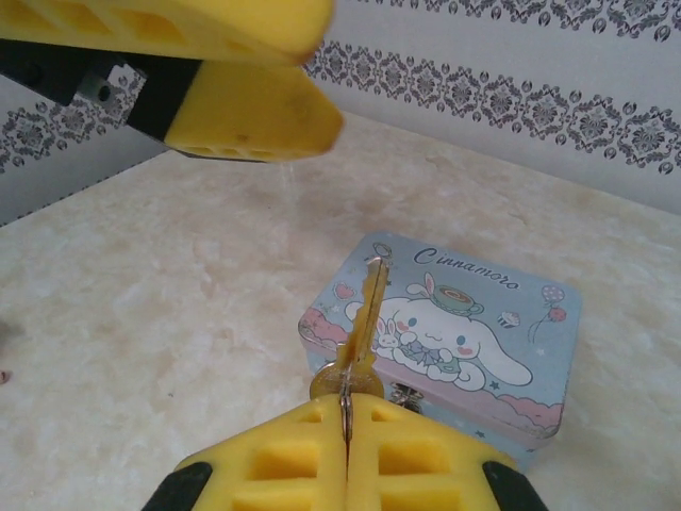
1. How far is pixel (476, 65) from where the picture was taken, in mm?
563 millimetres
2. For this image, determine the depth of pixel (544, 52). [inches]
19.7 inches
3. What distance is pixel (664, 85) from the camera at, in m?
0.442 metres
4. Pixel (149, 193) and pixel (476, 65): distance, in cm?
47.8 centimetres
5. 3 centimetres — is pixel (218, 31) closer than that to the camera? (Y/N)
N
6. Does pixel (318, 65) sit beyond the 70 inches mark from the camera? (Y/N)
N
